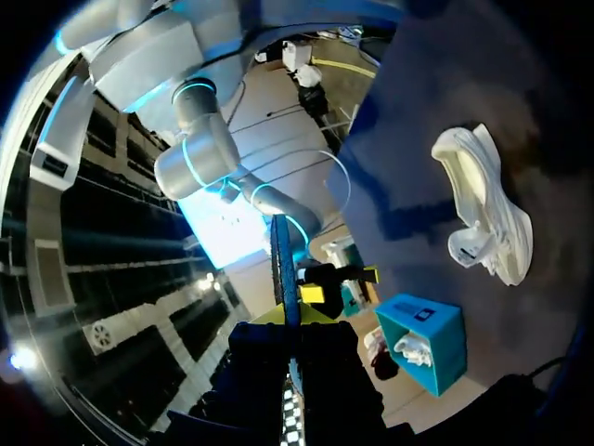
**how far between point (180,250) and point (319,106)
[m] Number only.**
5.58

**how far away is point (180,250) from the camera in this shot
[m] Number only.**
5.39

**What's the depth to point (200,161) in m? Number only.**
0.33

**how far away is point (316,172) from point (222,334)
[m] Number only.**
5.79

